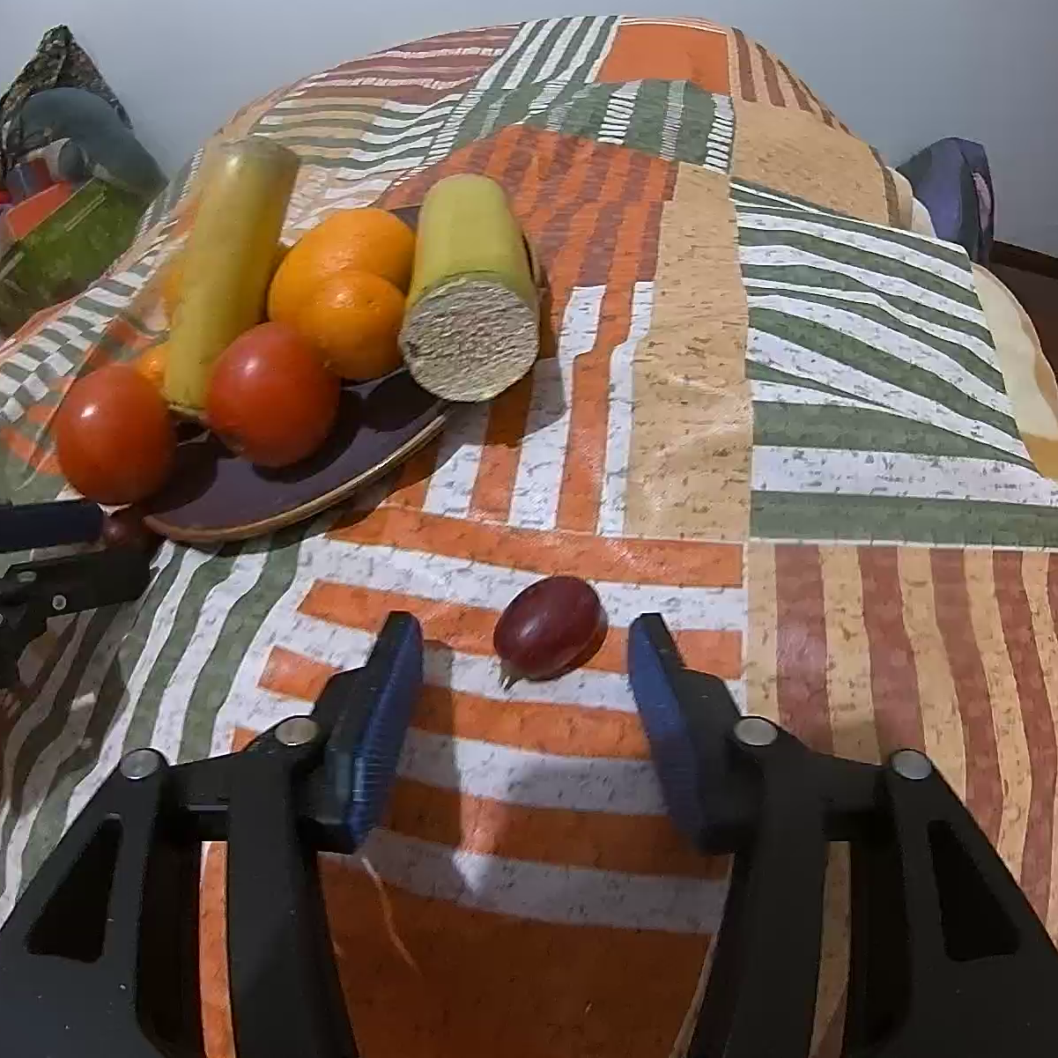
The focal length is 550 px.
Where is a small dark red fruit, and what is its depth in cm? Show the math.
Location: (553, 622)
Endpoints: (504, 661), (595, 592)
Apparent span = sqrt((595 - 504)^2 + (661 - 592)^2) = 114 px
Real span: about 2.6 cm
Depth = focal length * real span / apparent span = 550 * 2.6 / 114 = 12.5 cm
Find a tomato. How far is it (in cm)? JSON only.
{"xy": [113, 427], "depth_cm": 14.1}
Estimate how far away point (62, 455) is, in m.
0.140
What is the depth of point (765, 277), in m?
0.188
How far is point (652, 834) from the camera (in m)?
0.090
